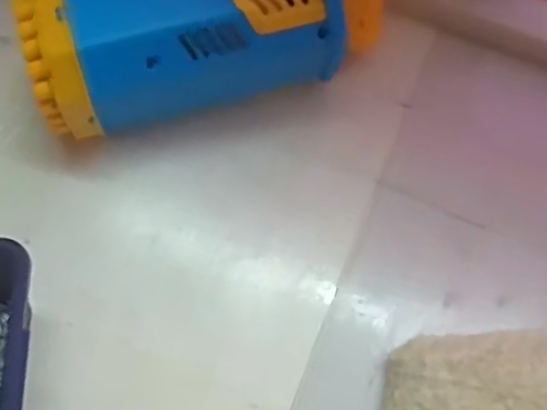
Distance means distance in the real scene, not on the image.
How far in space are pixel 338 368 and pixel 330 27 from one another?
0.544 feet

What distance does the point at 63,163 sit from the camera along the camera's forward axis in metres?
0.386

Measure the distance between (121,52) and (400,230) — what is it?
165 mm

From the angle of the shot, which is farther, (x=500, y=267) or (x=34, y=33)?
(x=500, y=267)

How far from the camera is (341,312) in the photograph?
360 millimetres

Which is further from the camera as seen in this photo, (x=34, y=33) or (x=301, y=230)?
(x=301, y=230)

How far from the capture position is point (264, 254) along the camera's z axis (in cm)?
36.6

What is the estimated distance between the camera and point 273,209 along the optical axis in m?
0.374

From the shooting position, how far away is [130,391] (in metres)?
0.343

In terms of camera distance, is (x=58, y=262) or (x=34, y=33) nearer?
(x=34, y=33)

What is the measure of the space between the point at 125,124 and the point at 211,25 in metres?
0.067

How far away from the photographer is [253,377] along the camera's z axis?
34.6 centimetres

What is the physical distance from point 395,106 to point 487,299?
116 millimetres

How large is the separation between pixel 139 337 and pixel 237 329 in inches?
1.90

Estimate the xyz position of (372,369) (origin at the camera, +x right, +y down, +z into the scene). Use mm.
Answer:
(48, 81, 351)

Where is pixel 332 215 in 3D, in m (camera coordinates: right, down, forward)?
(0.031, 0.006, 0.377)

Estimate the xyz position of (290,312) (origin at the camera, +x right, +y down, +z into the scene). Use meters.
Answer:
(0.009, 0.054, 0.358)

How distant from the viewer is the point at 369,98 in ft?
1.308

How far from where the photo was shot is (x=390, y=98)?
400mm

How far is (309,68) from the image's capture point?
0.358m

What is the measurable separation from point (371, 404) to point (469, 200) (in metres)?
0.120
